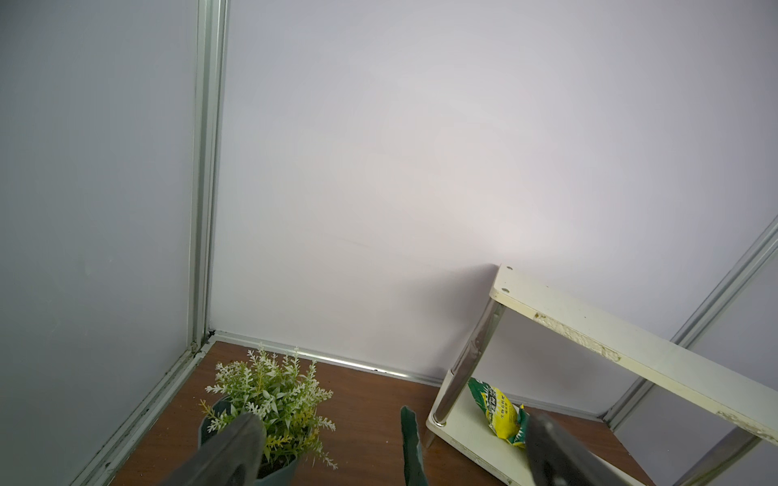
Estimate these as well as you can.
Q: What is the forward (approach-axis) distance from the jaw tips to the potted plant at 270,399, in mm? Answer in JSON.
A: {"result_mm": 157}
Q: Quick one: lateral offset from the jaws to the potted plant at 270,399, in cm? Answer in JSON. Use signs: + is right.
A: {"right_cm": -14.1}
